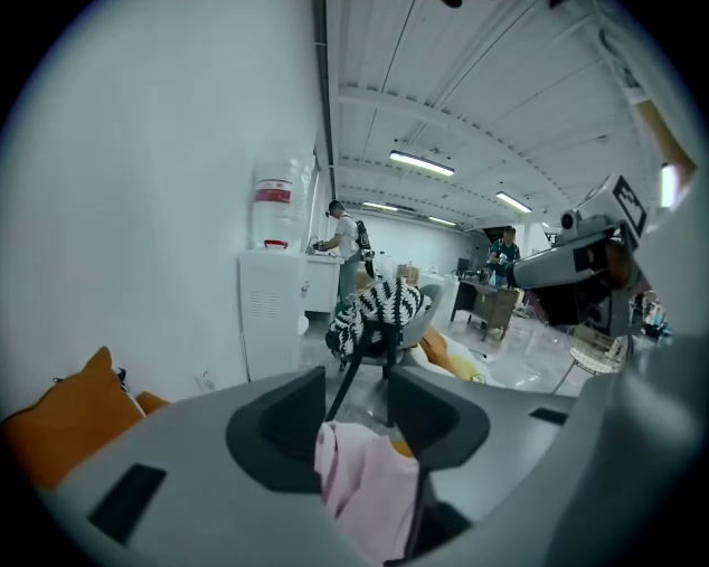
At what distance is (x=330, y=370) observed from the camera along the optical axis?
1.251 meters

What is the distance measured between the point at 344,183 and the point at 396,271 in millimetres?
2994

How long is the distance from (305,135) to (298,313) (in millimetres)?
1698

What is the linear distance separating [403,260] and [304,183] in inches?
183.22

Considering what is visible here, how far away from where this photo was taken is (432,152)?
6.784ft

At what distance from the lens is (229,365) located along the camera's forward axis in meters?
0.628

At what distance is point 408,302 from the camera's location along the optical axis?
640 mm

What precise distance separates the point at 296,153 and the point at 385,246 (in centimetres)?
448.3

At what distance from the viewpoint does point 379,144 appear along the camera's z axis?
255.8cm

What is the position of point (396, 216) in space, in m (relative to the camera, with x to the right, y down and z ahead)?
(1.257, -2.021, 4.802)

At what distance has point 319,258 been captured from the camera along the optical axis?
1.770m

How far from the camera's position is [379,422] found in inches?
32.38

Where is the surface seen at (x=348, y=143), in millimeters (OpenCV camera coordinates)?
(-115, -2613, 2631)

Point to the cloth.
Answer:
[365, 489]

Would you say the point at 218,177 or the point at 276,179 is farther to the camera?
the point at 276,179

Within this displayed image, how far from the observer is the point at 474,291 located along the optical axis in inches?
97.08

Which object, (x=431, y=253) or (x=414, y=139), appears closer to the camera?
(x=414, y=139)

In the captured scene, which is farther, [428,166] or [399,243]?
[399,243]
